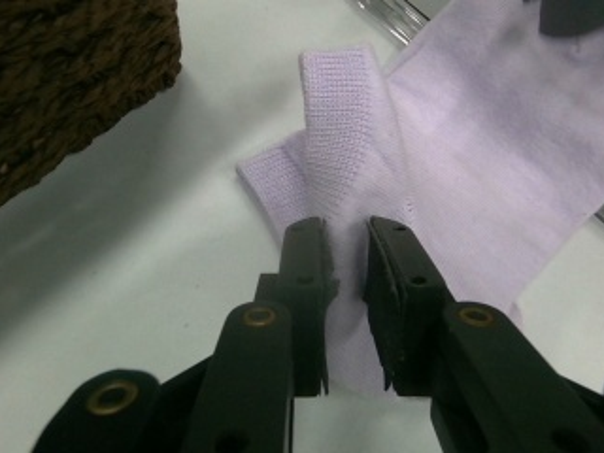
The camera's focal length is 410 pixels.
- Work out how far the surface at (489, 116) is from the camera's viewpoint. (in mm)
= 126
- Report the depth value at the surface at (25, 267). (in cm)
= 11.3
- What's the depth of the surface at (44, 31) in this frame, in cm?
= 8.7
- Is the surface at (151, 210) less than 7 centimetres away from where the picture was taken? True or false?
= False.
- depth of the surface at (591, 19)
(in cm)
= 10.7
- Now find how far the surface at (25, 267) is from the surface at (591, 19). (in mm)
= 167
